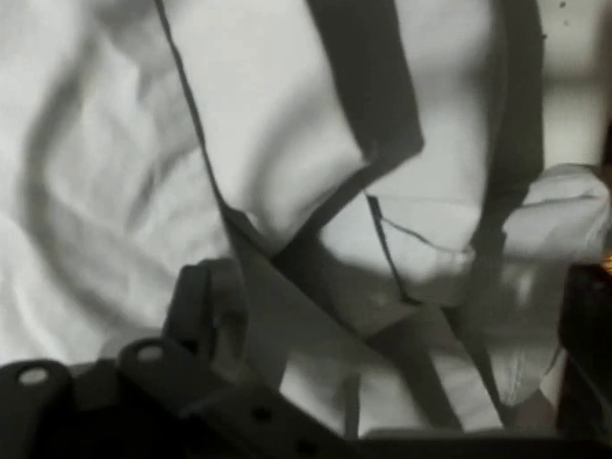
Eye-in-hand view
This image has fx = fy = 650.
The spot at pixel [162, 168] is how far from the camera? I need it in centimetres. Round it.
15 cm
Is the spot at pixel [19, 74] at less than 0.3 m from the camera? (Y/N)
Y
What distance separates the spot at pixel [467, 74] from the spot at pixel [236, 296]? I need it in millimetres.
79 mm
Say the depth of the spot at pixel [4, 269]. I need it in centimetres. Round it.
15 cm
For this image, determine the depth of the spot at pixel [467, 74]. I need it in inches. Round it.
6 in
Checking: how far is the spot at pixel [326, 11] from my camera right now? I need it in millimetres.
161 mm
